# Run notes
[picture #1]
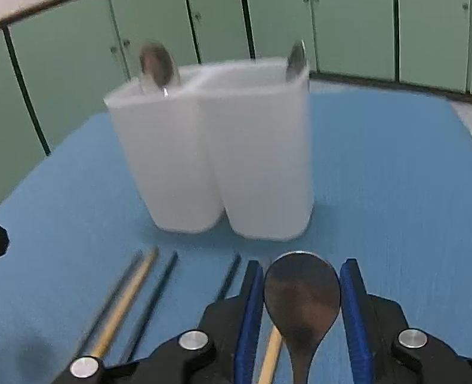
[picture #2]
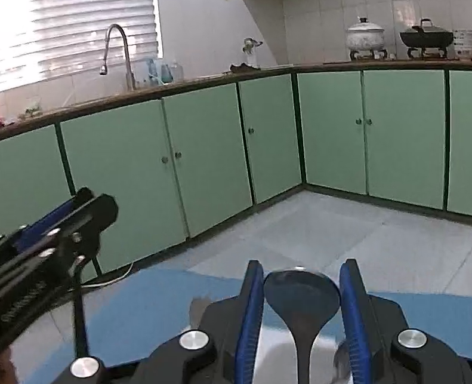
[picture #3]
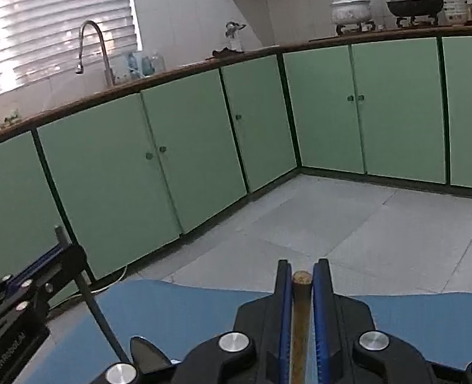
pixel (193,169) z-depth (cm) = 173.4
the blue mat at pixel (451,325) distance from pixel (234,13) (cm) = 249.2
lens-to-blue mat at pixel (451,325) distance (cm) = 32.9
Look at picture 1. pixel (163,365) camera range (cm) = 6.9
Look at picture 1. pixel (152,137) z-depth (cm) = 26.6
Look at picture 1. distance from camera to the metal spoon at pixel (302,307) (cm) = 11.1
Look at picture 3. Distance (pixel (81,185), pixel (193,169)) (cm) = 54.8
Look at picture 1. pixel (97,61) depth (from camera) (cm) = 146.9
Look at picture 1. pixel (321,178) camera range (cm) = 34.0
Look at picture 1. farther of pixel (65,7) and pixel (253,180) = pixel (65,7)
